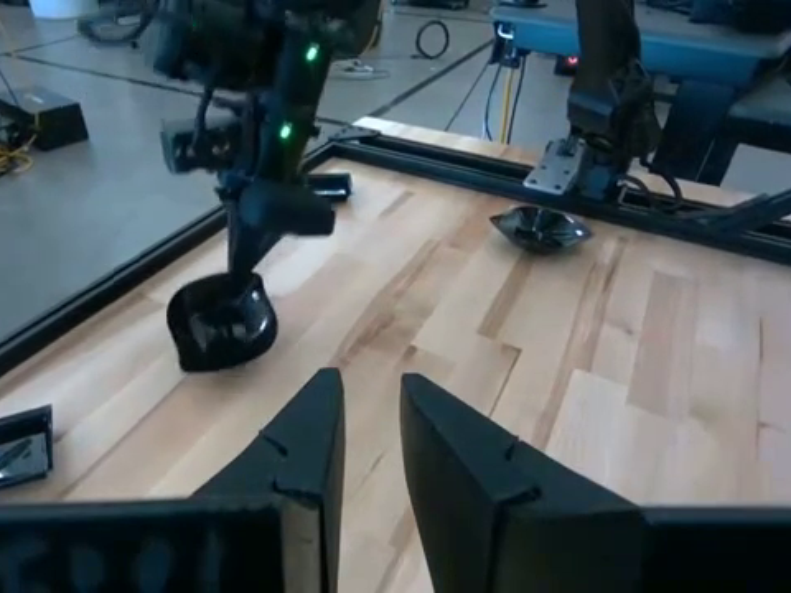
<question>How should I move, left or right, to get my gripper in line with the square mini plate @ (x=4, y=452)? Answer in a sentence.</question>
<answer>Relative to the gripper, the square mini plate @ (x=4, y=452) is on the left.</answer>
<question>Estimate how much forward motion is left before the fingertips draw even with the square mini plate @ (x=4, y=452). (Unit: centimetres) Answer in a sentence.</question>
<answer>To be level with the square mini plate @ (x=4, y=452), the gripper must still advance 21.3 cm.</answer>
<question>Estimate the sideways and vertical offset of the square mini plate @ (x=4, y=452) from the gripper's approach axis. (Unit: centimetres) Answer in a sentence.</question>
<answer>To line the gripper up with the square mini plate @ (x=4, y=452) in its own frame, it should move 23.8 cm to the left and 16.9 cm down.</answer>
